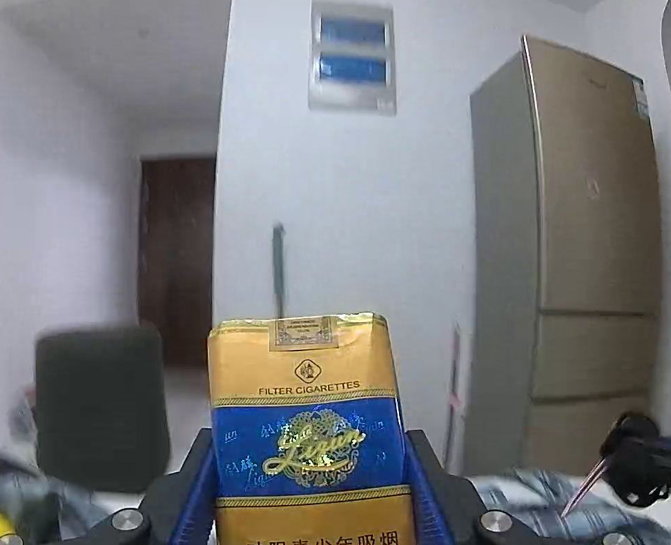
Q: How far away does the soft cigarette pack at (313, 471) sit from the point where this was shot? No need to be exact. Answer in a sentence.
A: Relative to the camera, the soft cigarette pack at (313, 471) sits at a depth of 0.10 metres.
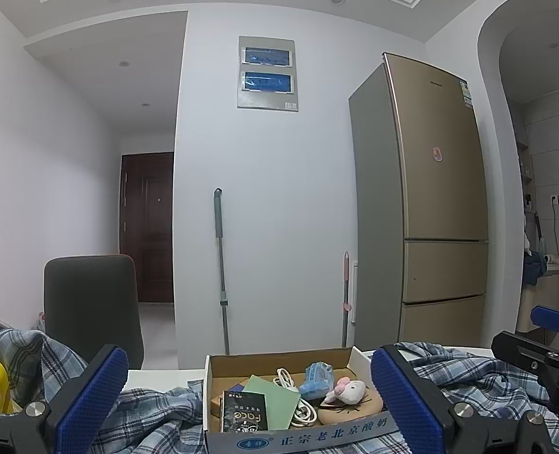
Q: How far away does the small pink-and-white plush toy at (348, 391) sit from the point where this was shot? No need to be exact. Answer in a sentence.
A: Relative to the camera, the small pink-and-white plush toy at (348, 391) sits at a depth of 0.30 metres.
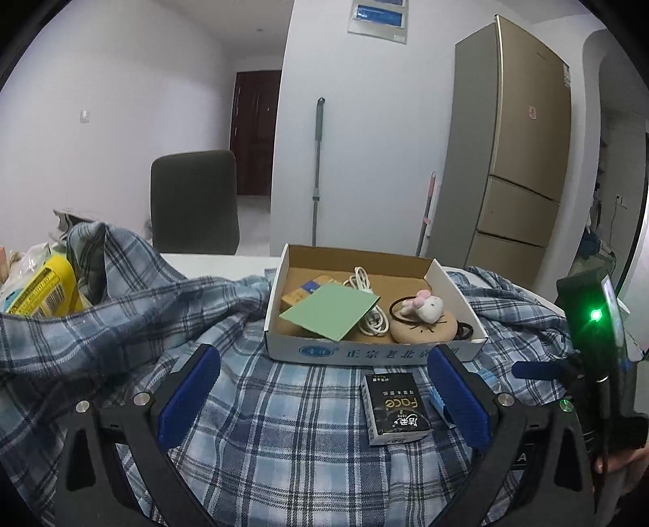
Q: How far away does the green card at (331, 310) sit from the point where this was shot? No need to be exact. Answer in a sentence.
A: Relative to the camera, the green card at (331, 310) sits at a depth of 0.26 metres.
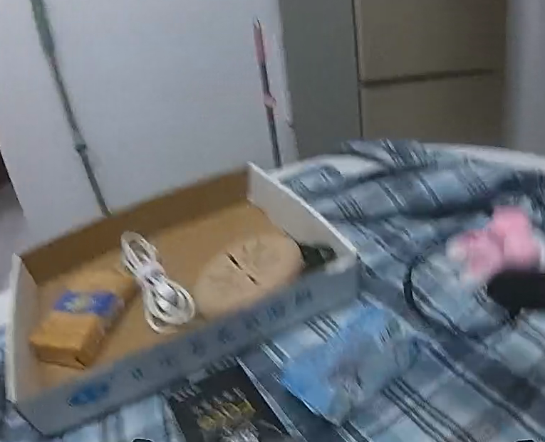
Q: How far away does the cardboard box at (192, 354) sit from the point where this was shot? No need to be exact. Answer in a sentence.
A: Relative to the camera, the cardboard box at (192, 354) sits at a depth of 0.26 metres.
